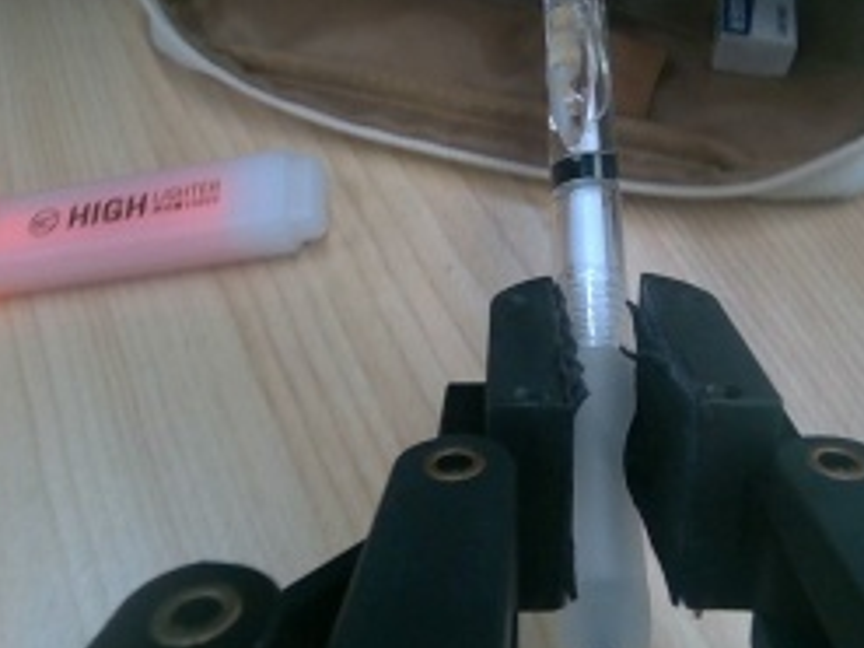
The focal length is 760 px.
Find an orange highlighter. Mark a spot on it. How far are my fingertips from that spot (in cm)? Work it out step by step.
Where the fingertips would meet: pixel (590, 341), depth ≈ 11.2 cm
Orange highlighter: pixel (68, 229), depth ≈ 17.4 cm
Ahead = object depth - fingertip depth = 17.4 - 11.2 = 6.2 cm
Right of the fingertips ≈ -11.5 cm
Down from the fingertips ≈ -2.2 cm
Straight-line distance = sqrt(ahead^2 + right^2 + down^2) = sqrt(6.2^2 + (-11.5)^2 + (-2.2)^2) = 13.2 cm
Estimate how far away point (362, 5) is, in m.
0.210
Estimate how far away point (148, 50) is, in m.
0.218
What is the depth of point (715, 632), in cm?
13.5
